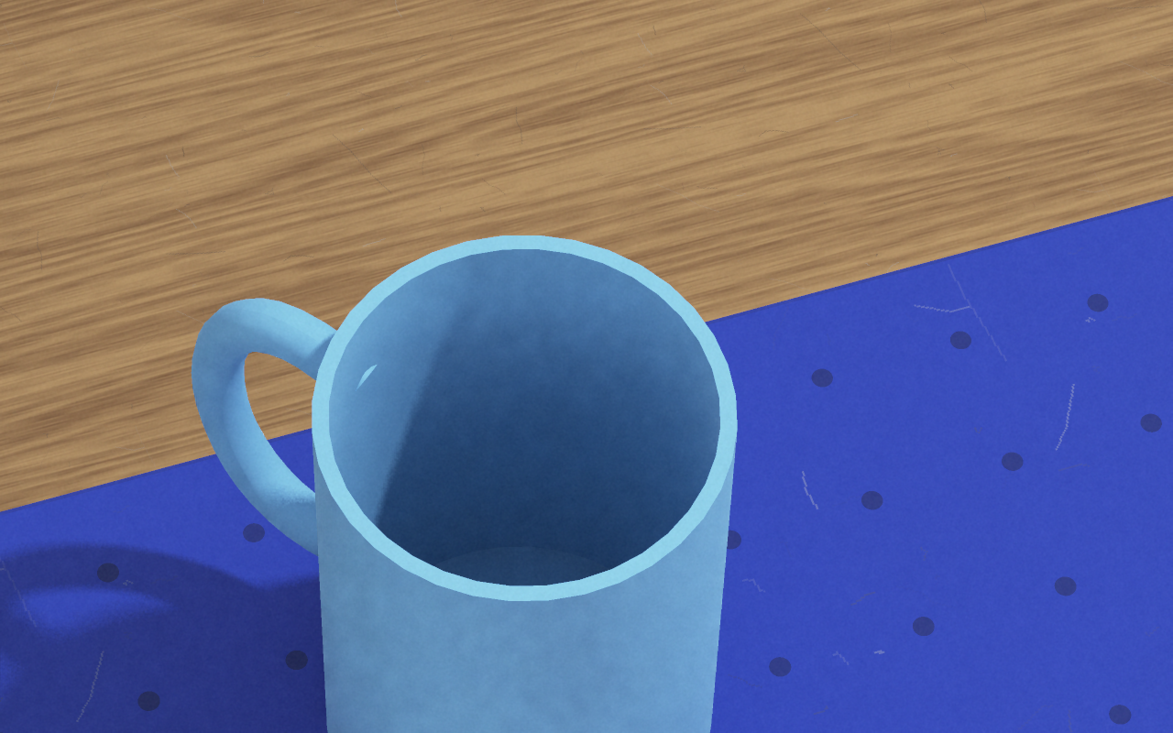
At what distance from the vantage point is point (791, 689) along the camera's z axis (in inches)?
40.15

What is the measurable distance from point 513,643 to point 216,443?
0.10 m

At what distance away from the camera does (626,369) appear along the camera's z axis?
96.1 centimetres

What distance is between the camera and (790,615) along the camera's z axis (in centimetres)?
102.8

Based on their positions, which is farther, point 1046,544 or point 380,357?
point 1046,544

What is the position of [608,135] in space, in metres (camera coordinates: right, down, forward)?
(0.009, -0.097, 2.156)

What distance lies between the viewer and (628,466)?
99.0cm

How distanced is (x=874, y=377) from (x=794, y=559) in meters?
0.05

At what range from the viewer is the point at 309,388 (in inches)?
82.26

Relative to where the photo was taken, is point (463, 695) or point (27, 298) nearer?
point (463, 695)

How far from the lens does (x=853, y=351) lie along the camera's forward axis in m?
1.06

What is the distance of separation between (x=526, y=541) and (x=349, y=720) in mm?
70

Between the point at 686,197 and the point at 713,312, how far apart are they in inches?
2.25

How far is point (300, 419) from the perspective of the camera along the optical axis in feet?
6.83

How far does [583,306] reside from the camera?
950mm

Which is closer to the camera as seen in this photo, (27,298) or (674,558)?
(674,558)

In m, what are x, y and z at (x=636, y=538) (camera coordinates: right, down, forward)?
(0.010, 0.034, 1.011)

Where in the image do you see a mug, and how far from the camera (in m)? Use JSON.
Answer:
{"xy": [499, 478], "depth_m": 1.007}
